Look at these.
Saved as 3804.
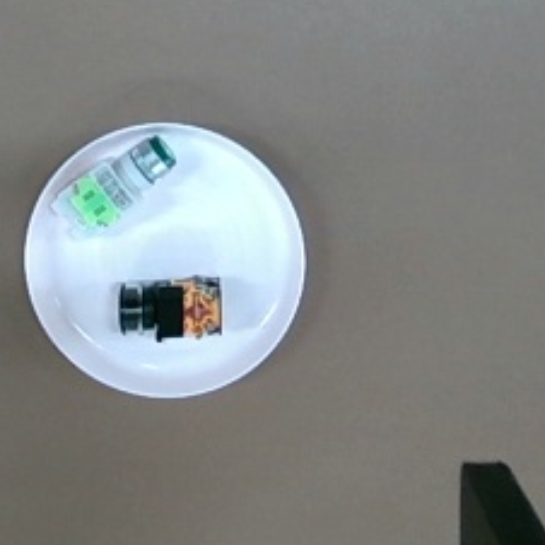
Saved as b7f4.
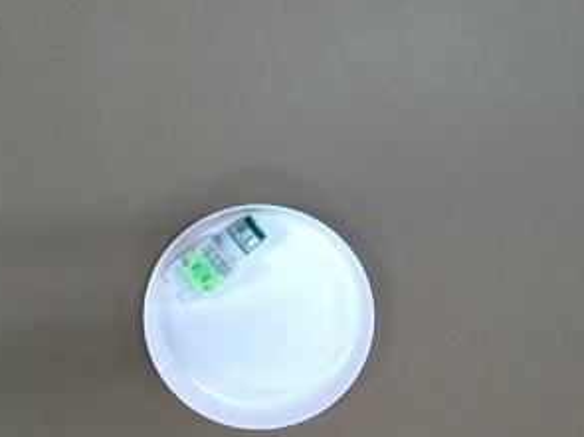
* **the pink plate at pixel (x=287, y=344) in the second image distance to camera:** 63 centimeters
